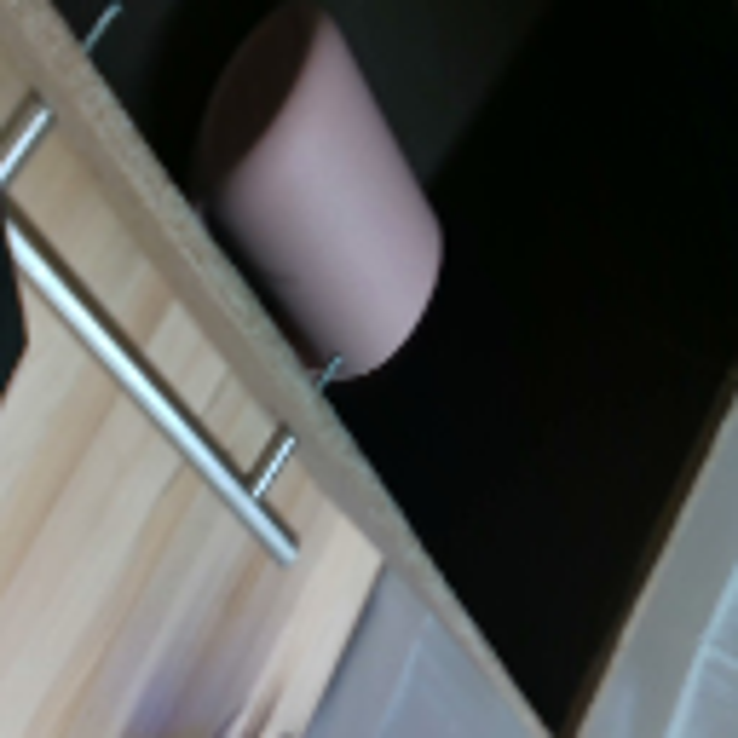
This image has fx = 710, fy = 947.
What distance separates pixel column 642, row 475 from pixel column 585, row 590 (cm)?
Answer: 5.1
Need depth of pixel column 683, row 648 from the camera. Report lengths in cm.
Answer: 64.2
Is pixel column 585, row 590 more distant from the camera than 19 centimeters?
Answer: Yep.
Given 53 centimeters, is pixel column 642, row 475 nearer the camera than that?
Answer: Yep.
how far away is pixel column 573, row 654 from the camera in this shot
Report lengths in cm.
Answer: 33.0
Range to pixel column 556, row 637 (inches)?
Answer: 13.3
